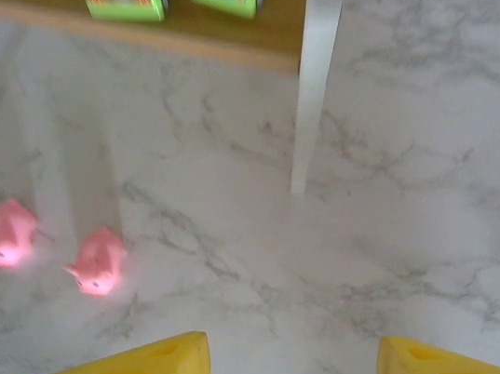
Operator: Numbering them 1 and 2 from the left in this photo, which gets number 1, the little green truck at [108, 2] or the shelf leg at [325, 18]?
Robot: the little green truck
Operator: Is the sign of range_to(the shelf leg at [325, 18]) minus range_to(the pink toy at [95, 270]) negative or positive?
Robot: negative
Operator: Which way, right or left, should the view swing so the shot moves off the little green truck at [108, 2] and onto the shelf leg at [325, 18]?
Robot: right
Operator: A curtain is lowered over the photo from its top edge. Which of the pink toy at [95, 270] or the shelf leg at [325, 18] gets covered first?
Robot: the shelf leg
Operator: Sweeping a ruler's edge bottom-to-top across the picture, which object does it meet first, the little green truck at [108, 2] or the pink toy at [95, 270]?
Robot: the pink toy
